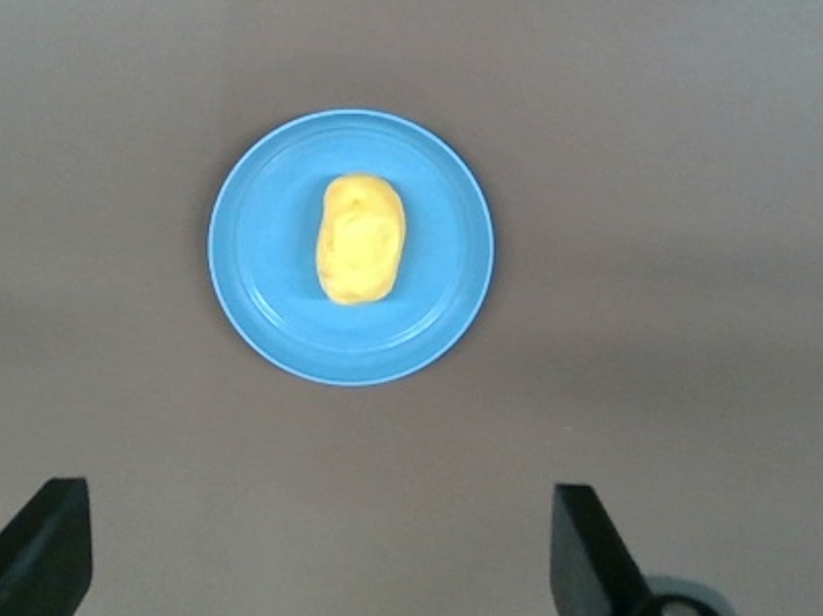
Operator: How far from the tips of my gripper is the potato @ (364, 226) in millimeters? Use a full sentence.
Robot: From the end effector fingertips to the potato @ (364, 226) it is 358 mm.
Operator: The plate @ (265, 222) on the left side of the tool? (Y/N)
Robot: Y
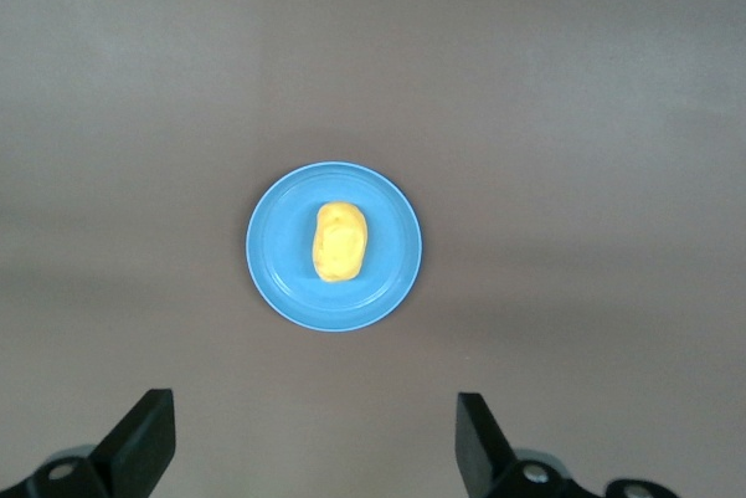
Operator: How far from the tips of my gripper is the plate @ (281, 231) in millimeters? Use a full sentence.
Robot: From the end effector fingertips to the plate @ (281, 231) it is 402 mm.
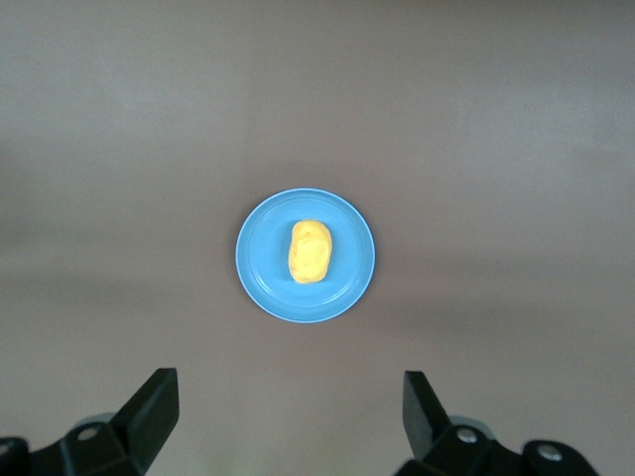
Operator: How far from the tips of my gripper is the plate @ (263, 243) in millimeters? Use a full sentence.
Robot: From the end effector fingertips to the plate @ (263, 243) it is 406 mm.
